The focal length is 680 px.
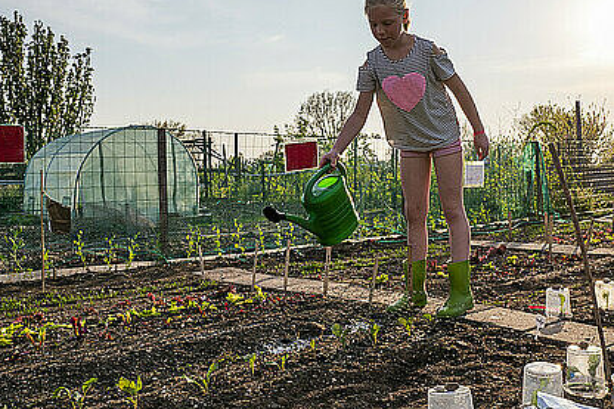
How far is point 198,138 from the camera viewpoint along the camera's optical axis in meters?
10.5

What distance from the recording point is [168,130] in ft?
30.4

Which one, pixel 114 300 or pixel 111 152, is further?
pixel 111 152

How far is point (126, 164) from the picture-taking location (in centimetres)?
926

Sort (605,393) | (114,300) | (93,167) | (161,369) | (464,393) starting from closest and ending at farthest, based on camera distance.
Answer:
(464,393)
(605,393)
(161,369)
(114,300)
(93,167)

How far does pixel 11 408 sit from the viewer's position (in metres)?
2.85

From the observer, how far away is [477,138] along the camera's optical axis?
2.80 meters

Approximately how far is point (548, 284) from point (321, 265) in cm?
232

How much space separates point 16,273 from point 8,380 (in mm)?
3287

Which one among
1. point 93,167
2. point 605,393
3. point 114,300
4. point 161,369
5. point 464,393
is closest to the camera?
point 464,393

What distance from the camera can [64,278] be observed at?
239 inches

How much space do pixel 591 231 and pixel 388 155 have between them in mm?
3085

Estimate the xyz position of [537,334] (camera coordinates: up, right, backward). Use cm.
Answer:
(-69, 123, -357)

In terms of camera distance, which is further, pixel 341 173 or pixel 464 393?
pixel 341 173

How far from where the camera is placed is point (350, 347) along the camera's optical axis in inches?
139

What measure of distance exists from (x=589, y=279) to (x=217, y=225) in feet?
22.8

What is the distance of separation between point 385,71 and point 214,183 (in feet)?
26.4

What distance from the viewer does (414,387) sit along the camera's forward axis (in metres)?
2.91

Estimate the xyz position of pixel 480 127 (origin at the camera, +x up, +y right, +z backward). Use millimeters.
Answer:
(324, 732, -2800)

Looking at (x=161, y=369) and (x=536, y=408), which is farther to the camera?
(x=161, y=369)

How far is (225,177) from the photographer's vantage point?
10.3 metres

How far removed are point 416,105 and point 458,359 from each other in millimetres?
1282

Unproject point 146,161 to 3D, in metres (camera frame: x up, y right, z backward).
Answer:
(0.60, -2.21, -9.50)
